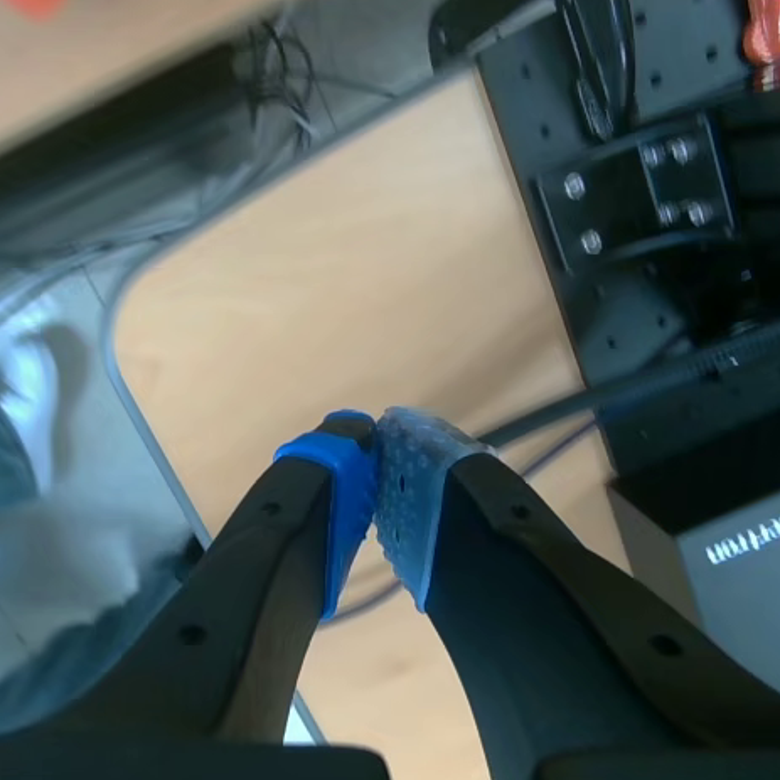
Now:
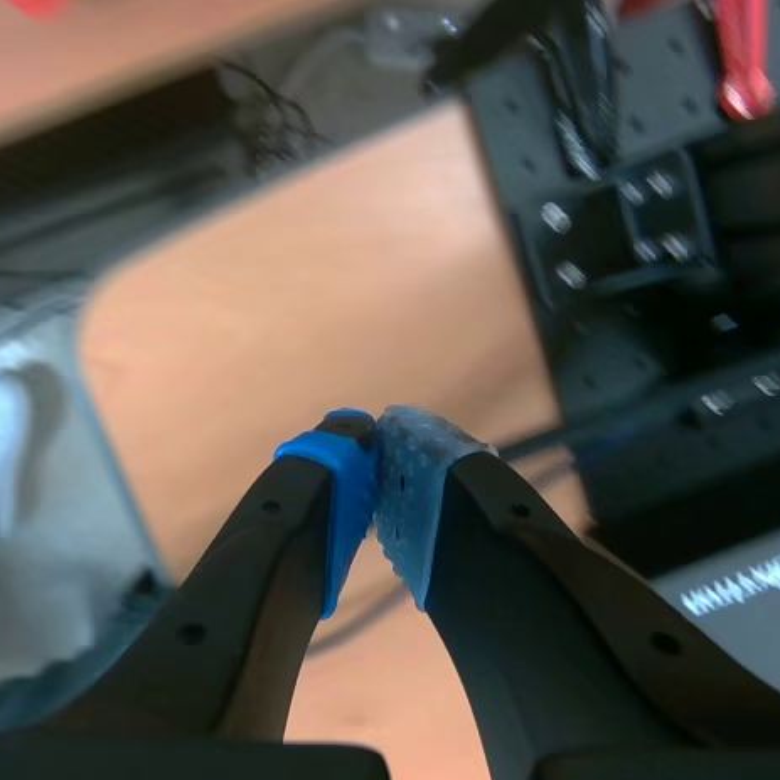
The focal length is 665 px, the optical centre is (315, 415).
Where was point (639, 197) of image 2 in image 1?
[659, 162]
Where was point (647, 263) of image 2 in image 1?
[667, 228]
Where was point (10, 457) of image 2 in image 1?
[43, 418]
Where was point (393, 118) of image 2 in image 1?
[405, 93]
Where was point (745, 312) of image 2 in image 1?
[768, 270]
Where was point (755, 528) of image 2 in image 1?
[775, 479]
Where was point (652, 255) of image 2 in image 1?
[672, 219]
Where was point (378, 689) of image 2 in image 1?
[418, 638]
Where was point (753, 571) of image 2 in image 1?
[772, 522]
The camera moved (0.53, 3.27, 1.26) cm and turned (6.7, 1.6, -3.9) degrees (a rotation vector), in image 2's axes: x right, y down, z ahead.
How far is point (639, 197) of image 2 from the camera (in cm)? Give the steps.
Match in image 1: (659, 162)
Lens distortion: small
Without the rotation = (659, 162) rotated by (-6.7, -1.6, 3.9) degrees = (638, 272)
Shift in y = 272 - 197 = 75 px
Pixels from centre = 272 - 415 = -143 px
Depth = (focal length × move down - pixels from centre × move ahead) / shift = (665 × 3.27 - (-143) × 1.26) / 75 = (2174.55 - (-180.18)) / 75 = 2354.73 / 75 = 31.4 cm
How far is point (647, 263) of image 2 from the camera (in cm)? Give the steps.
Match in image 1: (667, 228)
Lens distortion: small
Without the rotation = (667, 228) rotated by (-6.7, -1.6, 3.9) degrees = (645, 334)
Shift in y = 334 - 263 = 71 px
Pixels from centre = 334 - 415 = -81 px
Depth = (focal length × move down - pixels from centre × move ahead) / shift = (665 × 3.27 - (-81) × 1.26) / 71 = (2174.55 - (-102.06)) / 71 = 2276.61 / 71 = 32.1 cm
